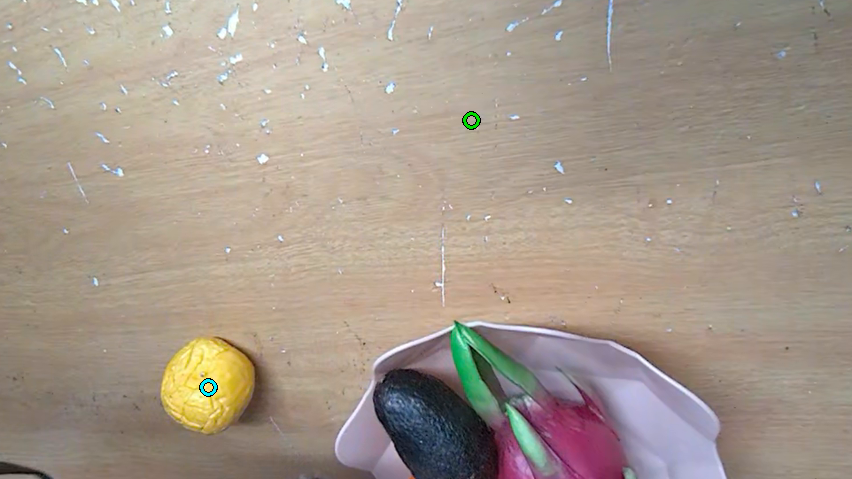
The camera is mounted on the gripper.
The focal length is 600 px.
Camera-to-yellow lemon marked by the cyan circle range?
The z-distance from the camera to the yellow lemon marked by the cyan circle is 437 millimeters.
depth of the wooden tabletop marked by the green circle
The camera depth at the wooden tabletop marked by the green circle is 340 millimeters.
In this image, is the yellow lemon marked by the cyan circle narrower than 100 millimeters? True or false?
True
